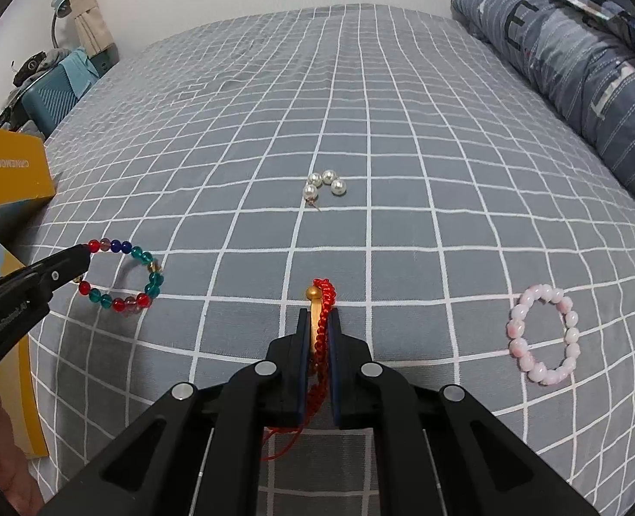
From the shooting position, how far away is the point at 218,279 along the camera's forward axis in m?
0.164

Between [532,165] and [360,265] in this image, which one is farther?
[532,165]

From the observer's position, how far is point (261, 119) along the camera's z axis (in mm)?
286

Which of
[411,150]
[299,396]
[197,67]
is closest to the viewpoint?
[299,396]

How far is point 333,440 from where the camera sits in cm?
11.1

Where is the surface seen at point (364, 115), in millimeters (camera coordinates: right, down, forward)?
(55, -168, 279)

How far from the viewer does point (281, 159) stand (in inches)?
9.17

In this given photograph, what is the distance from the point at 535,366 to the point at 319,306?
0.454 ft

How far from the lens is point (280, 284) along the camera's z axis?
159 millimetres

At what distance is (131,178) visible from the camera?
247mm

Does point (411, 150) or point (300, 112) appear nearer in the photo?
point (411, 150)

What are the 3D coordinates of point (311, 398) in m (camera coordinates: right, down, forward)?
(-0.003, 0.067, 0.115)

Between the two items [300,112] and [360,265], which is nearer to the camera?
[360,265]

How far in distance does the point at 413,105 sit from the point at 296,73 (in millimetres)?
219

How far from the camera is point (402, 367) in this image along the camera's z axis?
128mm

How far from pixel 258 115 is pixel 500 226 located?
292 millimetres

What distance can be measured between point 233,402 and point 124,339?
13.6 centimetres

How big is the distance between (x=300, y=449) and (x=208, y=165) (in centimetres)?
25.1

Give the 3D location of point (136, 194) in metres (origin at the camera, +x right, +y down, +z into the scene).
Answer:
(-0.192, -0.066, 0.228)

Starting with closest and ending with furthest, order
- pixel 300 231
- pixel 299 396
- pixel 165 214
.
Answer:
pixel 299 396 → pixel 300 231 → pixel 165 214

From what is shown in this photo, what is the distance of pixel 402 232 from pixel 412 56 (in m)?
0.503

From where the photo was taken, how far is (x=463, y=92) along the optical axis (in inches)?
12.87

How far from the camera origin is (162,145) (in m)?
0.281
